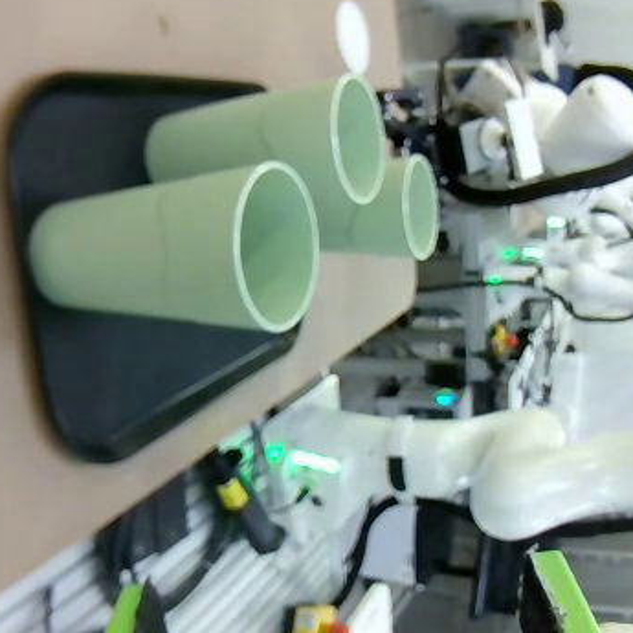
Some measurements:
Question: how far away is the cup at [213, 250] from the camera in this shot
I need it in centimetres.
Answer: Around 31 centimetres

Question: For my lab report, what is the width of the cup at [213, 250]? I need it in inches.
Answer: Around 3 inches

